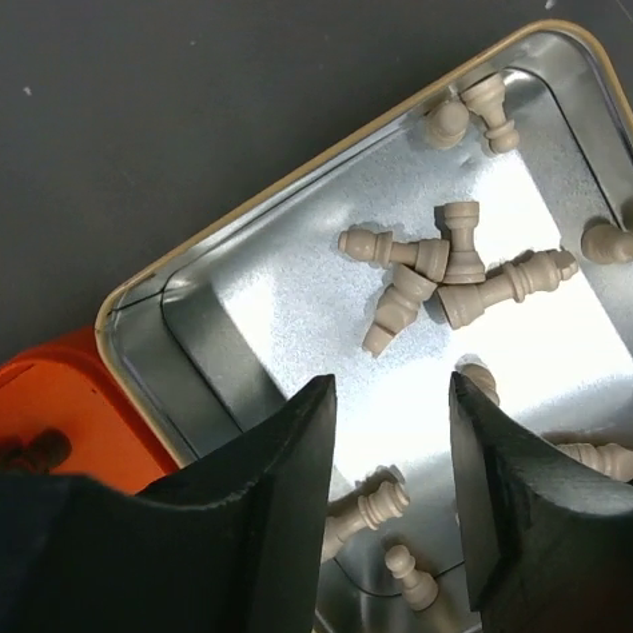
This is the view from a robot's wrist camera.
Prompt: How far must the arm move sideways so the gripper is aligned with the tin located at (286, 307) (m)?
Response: 0.044 to the left

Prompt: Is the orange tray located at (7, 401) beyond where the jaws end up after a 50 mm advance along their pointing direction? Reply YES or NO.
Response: NO.

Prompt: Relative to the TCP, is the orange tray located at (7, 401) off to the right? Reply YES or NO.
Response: NO.

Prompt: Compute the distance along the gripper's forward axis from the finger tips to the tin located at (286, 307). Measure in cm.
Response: 6.2

